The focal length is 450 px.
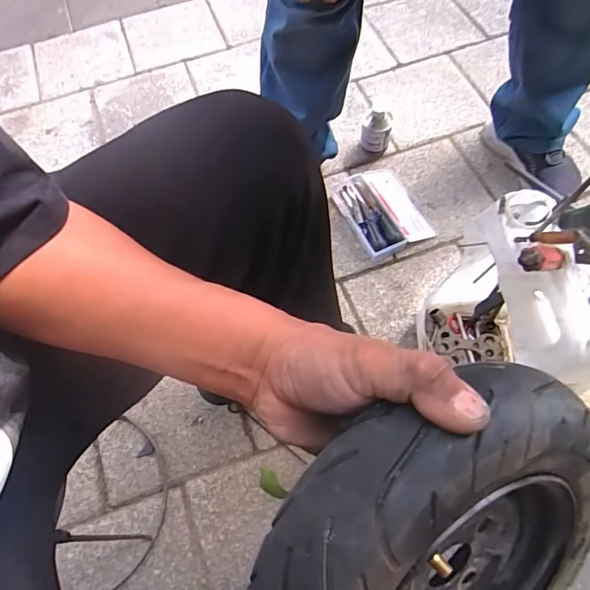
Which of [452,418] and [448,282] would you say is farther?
[448,282]

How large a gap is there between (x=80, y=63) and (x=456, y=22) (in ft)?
3.26

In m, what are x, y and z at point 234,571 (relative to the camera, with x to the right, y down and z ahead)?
(-0.089, 0.408, 0.663)

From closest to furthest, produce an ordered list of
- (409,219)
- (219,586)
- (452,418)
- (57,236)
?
(452,418) < (57,236) < (219,586) < (409,219)

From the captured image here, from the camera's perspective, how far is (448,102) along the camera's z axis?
106.8cm

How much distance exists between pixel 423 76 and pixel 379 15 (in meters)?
0.25

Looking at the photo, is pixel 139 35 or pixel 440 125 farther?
pixel 139 35

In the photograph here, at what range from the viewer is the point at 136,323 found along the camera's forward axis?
28.0cm

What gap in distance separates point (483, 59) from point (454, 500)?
1.20 meters

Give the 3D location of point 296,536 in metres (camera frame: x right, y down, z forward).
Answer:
(0.000, 0.113, 0.211)

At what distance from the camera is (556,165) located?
0.89 metres

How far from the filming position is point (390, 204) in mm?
940

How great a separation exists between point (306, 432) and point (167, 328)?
0.355 ft

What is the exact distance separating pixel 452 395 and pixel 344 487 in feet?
0.22

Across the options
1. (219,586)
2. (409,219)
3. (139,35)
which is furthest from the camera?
(139,35)

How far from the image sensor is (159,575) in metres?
0.67

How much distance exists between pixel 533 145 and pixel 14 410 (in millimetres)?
951

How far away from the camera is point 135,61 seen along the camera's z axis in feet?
3.79

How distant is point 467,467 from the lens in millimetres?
208

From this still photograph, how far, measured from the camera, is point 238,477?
2.376 feet

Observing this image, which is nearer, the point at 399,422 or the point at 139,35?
the point at 399,422

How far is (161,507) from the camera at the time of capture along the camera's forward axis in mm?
716

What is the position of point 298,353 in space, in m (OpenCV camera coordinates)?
(0.002, 0.033, 0.255)
